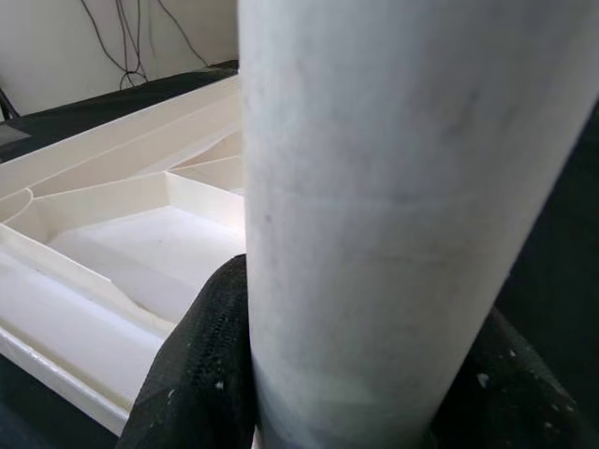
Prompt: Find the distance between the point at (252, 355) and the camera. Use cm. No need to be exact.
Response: 6 cm

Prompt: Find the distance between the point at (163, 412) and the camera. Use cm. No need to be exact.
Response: 5 cm

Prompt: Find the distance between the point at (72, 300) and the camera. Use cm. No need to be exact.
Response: 17 cm

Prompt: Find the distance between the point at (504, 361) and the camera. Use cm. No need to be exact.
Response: 6 cm

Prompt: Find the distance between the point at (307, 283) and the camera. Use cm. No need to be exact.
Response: 5 cm

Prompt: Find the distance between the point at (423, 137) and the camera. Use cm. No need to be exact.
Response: 4 cm

